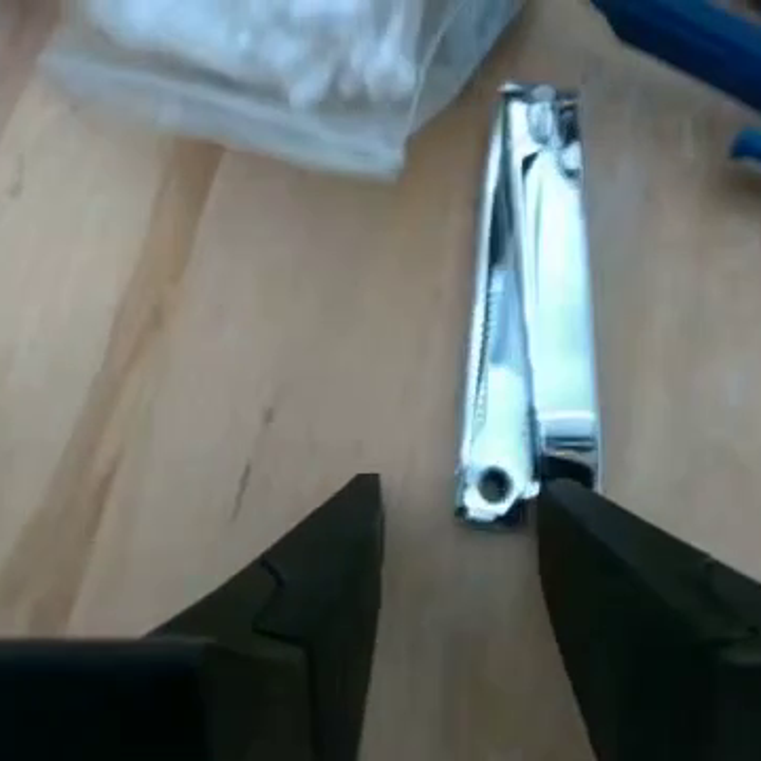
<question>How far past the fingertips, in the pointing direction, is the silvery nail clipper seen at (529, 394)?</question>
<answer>About 0.9 cm.</answer>
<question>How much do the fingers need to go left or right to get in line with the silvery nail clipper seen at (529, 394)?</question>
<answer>1.2 cm to the right.</answer>
